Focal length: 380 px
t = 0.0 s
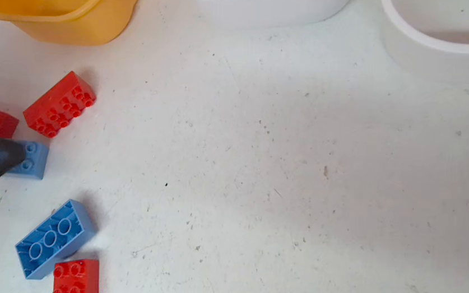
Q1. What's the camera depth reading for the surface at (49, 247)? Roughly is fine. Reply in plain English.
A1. The camera sees the surface at (49, 247) at a depth of 0.31 metres.

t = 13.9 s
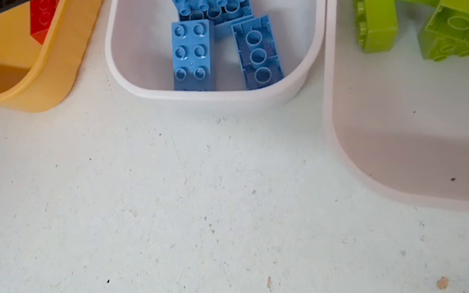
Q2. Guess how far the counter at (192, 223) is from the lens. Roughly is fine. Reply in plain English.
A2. Looking through the camera, the counter at (192, 223) is about 0.31 metres away.

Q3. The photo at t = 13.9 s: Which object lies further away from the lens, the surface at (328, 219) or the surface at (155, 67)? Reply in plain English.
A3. Between the surface at (328, 219) and the surface at (155, 67), the one lying at greater depth is the surface at (155, 67).

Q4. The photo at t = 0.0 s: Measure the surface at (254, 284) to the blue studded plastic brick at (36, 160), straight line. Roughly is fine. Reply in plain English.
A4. The surface at (254, 284) and the blue studded plastic brick at (36, 160) sit about 0.22 metres from each other.

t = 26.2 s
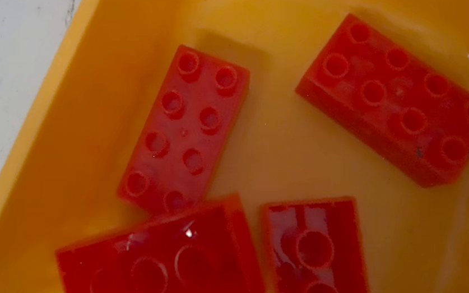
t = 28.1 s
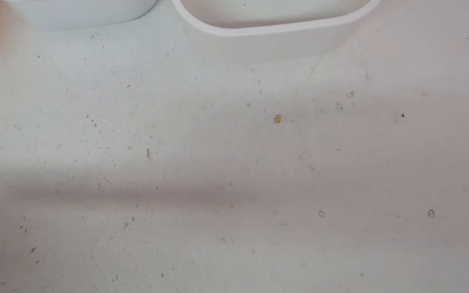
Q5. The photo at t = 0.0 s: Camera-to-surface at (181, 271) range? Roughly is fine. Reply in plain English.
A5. In camera coordinates, the surface at (181, 271) has a depth of 0.30 metres.

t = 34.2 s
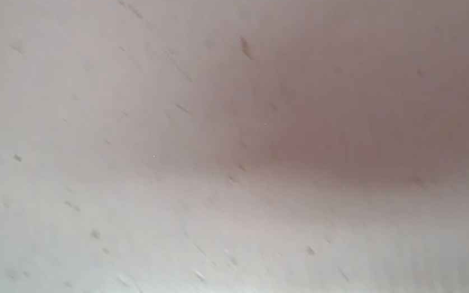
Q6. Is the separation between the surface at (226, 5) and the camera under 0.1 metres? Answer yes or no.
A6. no

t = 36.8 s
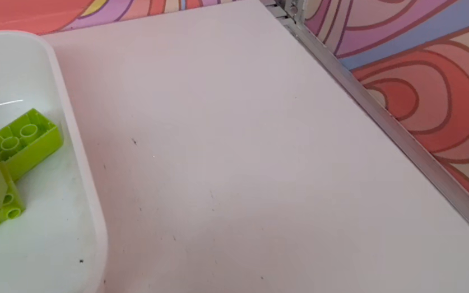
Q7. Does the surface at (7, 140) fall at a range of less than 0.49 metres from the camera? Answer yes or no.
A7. yes

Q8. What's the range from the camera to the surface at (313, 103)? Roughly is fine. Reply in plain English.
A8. Along the camera's viewing axis, the surface at (313, 103) is 0.36 metres out.

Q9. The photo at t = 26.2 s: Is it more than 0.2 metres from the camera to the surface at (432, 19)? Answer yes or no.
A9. no

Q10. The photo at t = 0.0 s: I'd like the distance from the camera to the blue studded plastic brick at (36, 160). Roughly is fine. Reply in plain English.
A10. The range from the camera to the blue studded plastic brick at (36, 160) is 0.34 metres.

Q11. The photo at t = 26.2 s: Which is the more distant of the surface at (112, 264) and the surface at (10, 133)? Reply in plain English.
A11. Of the pair the surface at (112, 264) and the surface at (10, 133), the one farther out is the surface at (10, 133).

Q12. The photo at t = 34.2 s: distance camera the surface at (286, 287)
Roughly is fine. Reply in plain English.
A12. From the lens, the surface at (286, 287) is about 0.18 metres away.

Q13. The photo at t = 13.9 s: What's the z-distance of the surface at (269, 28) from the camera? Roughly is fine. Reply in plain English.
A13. The surface at (269, 28) has a depth from the camera of 0.31 metres.

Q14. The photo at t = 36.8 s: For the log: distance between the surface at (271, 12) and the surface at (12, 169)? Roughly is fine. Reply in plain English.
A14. Measured in 3D, the distance from the surface at (271, 12) to the surface at (12, 169) is 0.36 metres.

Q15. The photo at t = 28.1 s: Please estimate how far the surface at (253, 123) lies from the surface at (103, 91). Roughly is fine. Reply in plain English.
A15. Taking depth into account, the surface at (253, 123) and the surface at (103, 91) are 0.13 metres apart.

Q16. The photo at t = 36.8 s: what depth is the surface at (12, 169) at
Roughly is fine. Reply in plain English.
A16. The range from the camera to the surface at (12, 169) is 0.25 metres.

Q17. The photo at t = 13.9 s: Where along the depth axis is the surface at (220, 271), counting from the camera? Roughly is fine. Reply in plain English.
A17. The estimated depth of the surface at (220, 271) from the camera is 0.29 metres.

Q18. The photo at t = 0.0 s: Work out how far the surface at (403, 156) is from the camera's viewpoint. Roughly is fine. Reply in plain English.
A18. The photo places the surface at (403, 156) at a depth of 0.29 metres.

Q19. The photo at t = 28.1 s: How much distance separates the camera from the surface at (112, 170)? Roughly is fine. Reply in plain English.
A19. The photo places the surface at (112, 170) at a depth of 0.30 metres.

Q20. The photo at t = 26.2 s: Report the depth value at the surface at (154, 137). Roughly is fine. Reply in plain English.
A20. The range from the camera to the surface at (154, 137) is 0.15 metres.

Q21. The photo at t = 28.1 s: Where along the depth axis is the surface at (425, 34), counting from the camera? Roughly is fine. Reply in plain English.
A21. Relative to the camera, the surface at (425, 34) sits at a depth of 0.34 metres.

